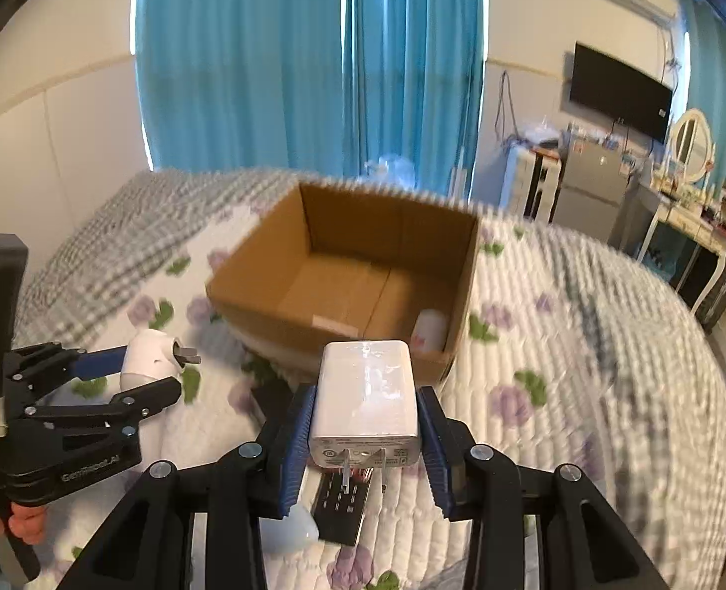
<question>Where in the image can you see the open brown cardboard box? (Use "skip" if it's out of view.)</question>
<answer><357, 272></answer>
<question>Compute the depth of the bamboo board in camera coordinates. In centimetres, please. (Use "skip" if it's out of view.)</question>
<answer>skip</answer>
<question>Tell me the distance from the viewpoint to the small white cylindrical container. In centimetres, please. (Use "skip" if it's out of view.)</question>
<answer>30.1 centimetres from the camera.</answer>
